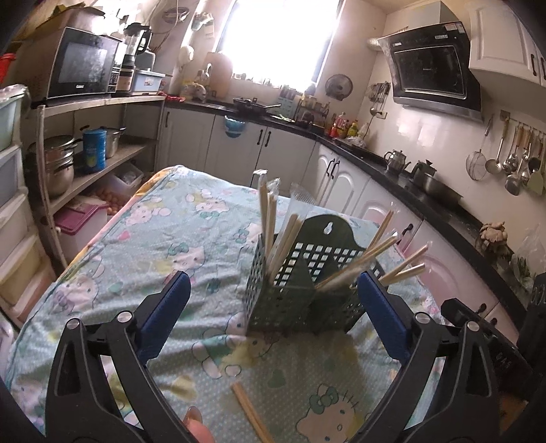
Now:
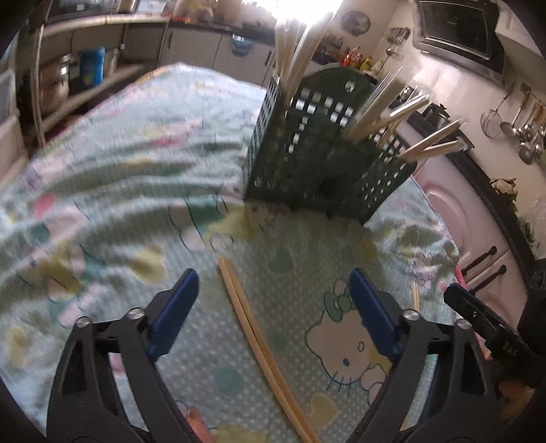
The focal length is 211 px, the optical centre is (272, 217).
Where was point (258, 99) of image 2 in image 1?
[251, 207]
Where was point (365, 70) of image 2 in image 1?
[352, 137]
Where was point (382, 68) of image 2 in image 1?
[368, 131]
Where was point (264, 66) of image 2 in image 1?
[257, 146]
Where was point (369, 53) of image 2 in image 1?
[354, 117]
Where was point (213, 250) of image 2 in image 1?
[228, 376]
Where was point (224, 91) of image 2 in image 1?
[220, 202]
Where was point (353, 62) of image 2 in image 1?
[340, 130]
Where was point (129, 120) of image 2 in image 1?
[139, 248]
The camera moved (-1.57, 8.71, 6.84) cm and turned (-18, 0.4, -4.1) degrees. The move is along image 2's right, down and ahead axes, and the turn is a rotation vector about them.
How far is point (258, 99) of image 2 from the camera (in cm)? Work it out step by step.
Same point in image 1: (251, 207)
Lens distortion: too large to triangulate
Depth by eye ≈ 45.3 cm
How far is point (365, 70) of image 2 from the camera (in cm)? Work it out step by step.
Same point in image 1: (352, 137)
Lens distortion: too large to triangulate
Depth by eye ≈ 140.3 cm
